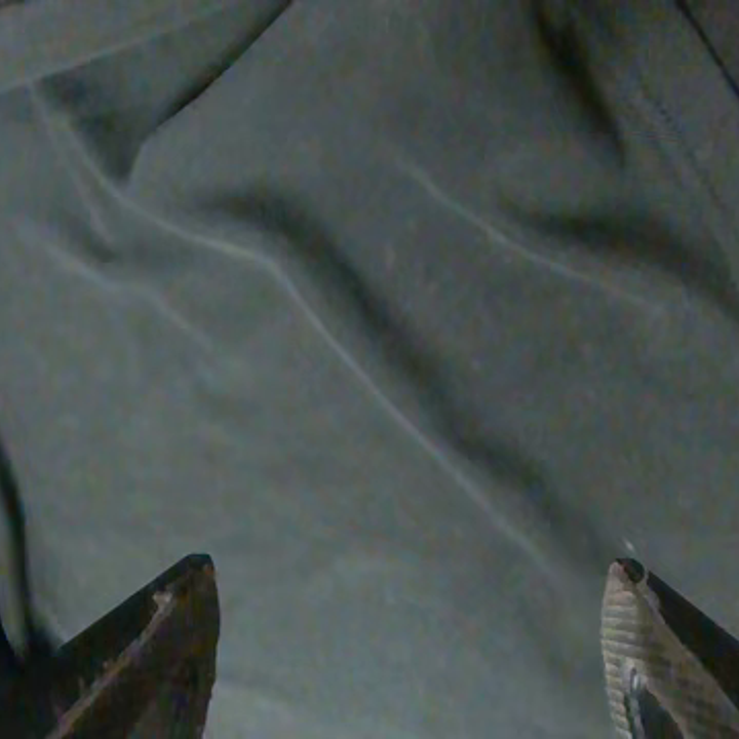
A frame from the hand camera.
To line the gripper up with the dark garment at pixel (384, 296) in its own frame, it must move 0.7 centimetres up.
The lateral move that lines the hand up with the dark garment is 0.9 centimetres to the left.
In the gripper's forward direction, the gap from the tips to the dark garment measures 12.0 centimetres.
